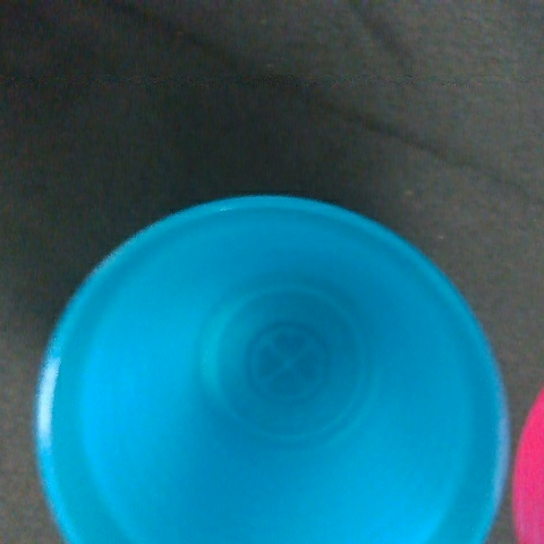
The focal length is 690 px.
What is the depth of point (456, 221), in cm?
21.4
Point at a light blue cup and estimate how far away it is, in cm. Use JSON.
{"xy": [268, 374], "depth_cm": 20.6}
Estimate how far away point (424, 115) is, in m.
0.21
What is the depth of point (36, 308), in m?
0.21
